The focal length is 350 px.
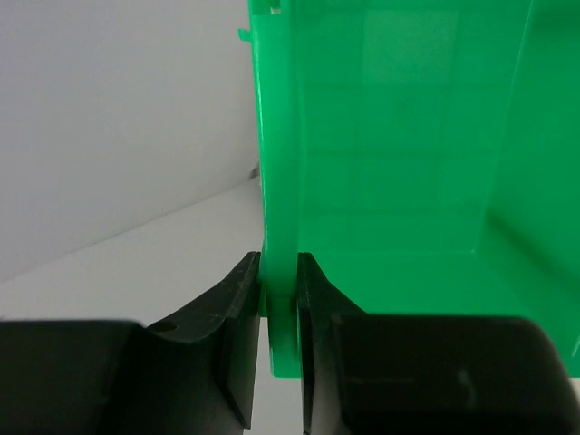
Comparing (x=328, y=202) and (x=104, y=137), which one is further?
(x=104, y=137)

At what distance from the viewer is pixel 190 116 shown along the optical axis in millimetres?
519

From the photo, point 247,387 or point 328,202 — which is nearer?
point 247,387

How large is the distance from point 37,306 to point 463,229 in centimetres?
53.0

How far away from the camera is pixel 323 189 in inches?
8.26

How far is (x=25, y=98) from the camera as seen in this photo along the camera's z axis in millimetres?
386

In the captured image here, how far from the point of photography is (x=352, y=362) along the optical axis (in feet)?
0.118

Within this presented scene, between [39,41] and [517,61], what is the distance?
1.405 feet

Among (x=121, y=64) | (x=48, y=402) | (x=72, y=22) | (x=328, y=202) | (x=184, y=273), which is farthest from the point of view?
(x=184, y=273)

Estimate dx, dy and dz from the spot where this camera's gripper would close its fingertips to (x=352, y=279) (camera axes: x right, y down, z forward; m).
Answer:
(0.040, 0.008, 0.046)

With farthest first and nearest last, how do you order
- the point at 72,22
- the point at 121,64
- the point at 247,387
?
the point at 121,64 → the point at 72,22 → the point at 247,387

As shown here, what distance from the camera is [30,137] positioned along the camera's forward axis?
1.355 ft

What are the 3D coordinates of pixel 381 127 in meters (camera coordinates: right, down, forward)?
(0.047, -0.052, 0.196)

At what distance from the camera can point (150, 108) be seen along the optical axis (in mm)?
473

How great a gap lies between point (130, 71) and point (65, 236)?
256 mm

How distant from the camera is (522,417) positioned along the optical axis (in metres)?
0.029

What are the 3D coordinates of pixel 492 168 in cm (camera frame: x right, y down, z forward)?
(10.6, -2.8, 18.8)

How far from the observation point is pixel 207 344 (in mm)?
64

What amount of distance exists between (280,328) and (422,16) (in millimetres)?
164

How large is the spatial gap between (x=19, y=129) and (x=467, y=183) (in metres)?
0.471

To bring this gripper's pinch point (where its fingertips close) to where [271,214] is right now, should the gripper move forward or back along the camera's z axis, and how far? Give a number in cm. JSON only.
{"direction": "back", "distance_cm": 4.3}

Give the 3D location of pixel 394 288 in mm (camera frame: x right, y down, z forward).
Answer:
(51, 35, 183)

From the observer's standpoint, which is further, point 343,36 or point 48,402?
point 343,36

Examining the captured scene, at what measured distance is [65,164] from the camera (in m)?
0.452

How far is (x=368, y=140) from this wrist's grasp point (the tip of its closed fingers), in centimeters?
9.9

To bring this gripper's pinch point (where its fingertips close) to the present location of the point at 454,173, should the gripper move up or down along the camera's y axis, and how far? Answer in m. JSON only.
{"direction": "up", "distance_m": 0.050}

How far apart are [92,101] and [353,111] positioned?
37.2 cm
